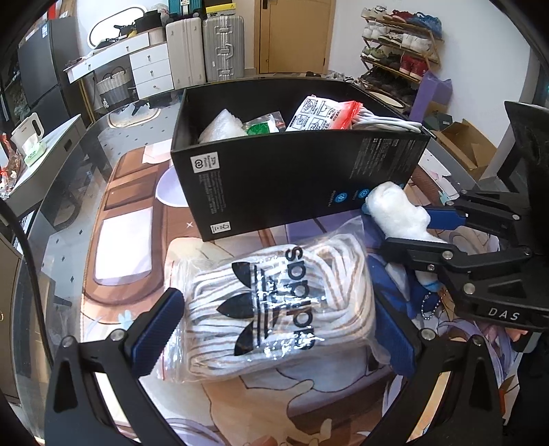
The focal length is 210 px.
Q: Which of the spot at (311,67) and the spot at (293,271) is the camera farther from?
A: the spot at (311,67)
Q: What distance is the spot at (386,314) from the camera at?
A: 81 mm
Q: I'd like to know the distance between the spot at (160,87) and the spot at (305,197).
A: 2034 mm
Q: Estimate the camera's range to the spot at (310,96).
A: 159 mm
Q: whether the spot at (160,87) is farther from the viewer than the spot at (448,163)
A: yes
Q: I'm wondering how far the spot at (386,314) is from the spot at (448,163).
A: 325 mm
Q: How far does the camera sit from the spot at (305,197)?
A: 136 mm
